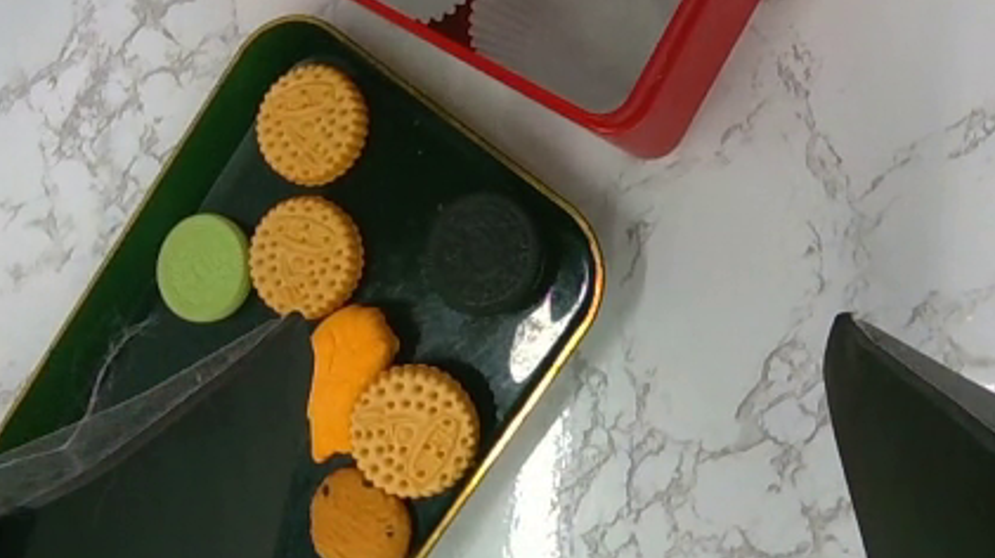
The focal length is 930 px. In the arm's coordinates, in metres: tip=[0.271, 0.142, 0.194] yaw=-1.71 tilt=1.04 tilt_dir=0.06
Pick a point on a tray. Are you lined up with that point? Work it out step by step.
Tray: at (119, 344)
Spot straight below the gripper: (735, 342)
Error right in the picture ≈ -0.263 m
Error up in the picture ≈ 0.002 m
Picture right, in the arm's axes = (cos(yaw), sin(yaw)) = (cos(-1.71), sin(-1.71)) = (-0.139, -0.990)
Picture up, in the arm's axes = (-sin(yaw), cos(yaw)) = (0.990, -0.139)
Move = error right × picture right + error up × picture up = -0.263 × (-0.139, -0.990) + 0.002 × (0.990, -0.139) = (0.039, 0.260) m
Goal = tip + move = (0.271, 0.142) + (0.039, 0.260) = (0.310, 0.402) m
Length of the move = √(0.039² + 0.260²) = 0.263 m
Lined up (within 0.02 m)? 0.263 ≥ 0.02, so no
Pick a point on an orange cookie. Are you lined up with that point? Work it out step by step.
Orange cookie: at (360, 526)
Spot straight below the gripper: (735, 342)
Error right in the picture ≈ -0.139 m
Error up in the picture ≈ -0.066 m
Picture right, in the arm's axes = (cos(yaw), sin(yaw)) = (cos(-1.71), sin(-1.71)) = (-0.139, -0.990)
Picture up, in the arm's axes = (-sin(yaw), cos(yaw)) = (0.990, -0.139)
Move = error right × picture right + error up × picture up = -0.139 × (-0.139, -0.990) + (-0.066) × (0.990, -0.139) = (-0.046, 0.147) m
Goal = tip + move = (0.271, 0.142) + (-0.046, 0.147) = (0.225, 0.289) m
Length of the move = √((-0.046)² + 0.147²) = 0.154 m
Lined up (within 0.02 m)? 0.154 ≥ 0.02, so no
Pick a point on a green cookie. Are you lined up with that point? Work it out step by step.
Green cookie: at (204, 254)
Spot straight below the gripper: (735, 342)
Error right in the picture ≈ -0.213 m
Error up in the picture ≈ 0.038 m
Picture right, in the arm's axes = (cos(yaw), sin(yaw)) = (cos(-1.71), sin(-1.71)) = (-0.139, -0.990)
Picture up, in the arm's axes = (-sin(yaw), cos(yaw)) = (0.990, -0.139)
Move = error right × picture right + error up × picture up = -0.213 × (-0.139, -0.990) + 0.038 × (0.990, -0.139) = (0.067, 0.206) m
Goal = tip + move = (0.271, 0.142) + (0.067, 0.206) = (0.338, 0.348) m
Length of the move = √(0.067² + 0.206²) = 0.217 m
Lined up (within 0.02 m)? 0.217 ≥ 0.02, so no
